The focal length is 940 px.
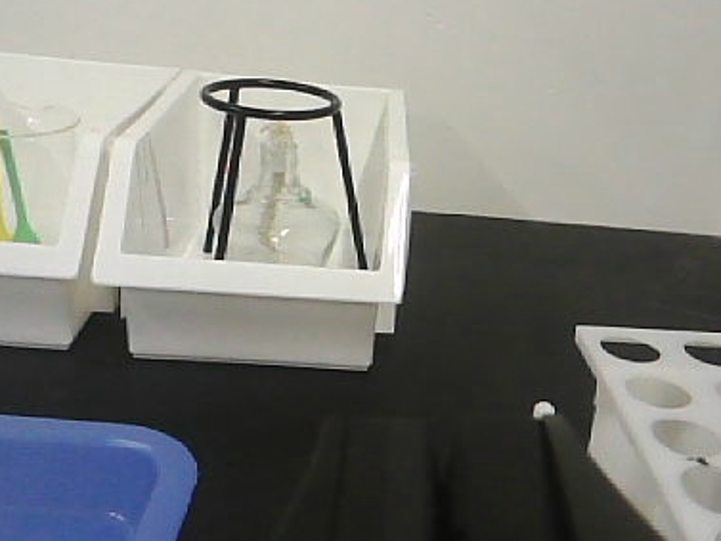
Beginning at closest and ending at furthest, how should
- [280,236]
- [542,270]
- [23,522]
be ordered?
[23,522] < [280,236] < [542,270]

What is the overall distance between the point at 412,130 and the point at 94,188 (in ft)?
1.031

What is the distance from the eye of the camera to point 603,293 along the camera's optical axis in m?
0.638

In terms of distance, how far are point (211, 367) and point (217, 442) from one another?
70 mm

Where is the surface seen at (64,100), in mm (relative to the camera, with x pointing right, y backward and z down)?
(-208, -682, -121)

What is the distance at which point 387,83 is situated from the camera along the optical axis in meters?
0.733

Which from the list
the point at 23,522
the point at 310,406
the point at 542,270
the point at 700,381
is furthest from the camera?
the point at 542,270

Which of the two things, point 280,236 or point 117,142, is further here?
point 280,236

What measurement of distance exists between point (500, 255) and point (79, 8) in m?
0.365

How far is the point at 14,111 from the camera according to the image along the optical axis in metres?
0.682

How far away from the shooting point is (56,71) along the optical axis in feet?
2.220

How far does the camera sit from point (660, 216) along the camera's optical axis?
30.17 inches

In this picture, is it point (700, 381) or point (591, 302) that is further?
point (591, 302)

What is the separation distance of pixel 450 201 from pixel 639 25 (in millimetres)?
204

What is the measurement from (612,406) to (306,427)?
18.2 cm

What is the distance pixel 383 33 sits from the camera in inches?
28.25

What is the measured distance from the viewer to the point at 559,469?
0.322 ft

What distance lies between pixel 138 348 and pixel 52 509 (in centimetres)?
13.3

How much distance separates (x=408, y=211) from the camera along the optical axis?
1.626ft

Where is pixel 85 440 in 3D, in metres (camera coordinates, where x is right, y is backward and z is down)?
(-0.110, -0.395, 0.068)

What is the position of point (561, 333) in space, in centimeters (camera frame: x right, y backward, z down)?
(12.4, -57.6, 3.9)

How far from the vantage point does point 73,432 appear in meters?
0.398
